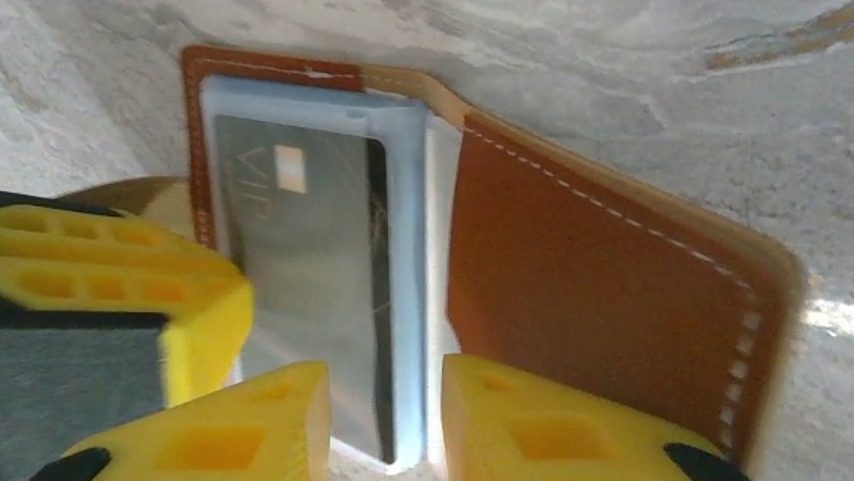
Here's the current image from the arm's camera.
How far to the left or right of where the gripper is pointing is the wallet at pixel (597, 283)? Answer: right: 3.2 centimeters
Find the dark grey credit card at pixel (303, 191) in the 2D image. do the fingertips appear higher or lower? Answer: lower
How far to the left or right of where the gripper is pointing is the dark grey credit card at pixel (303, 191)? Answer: left: 1.9 centimeters
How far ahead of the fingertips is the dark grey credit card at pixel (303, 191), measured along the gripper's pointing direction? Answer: 5.2 centimeters
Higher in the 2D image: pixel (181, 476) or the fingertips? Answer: the fingertips
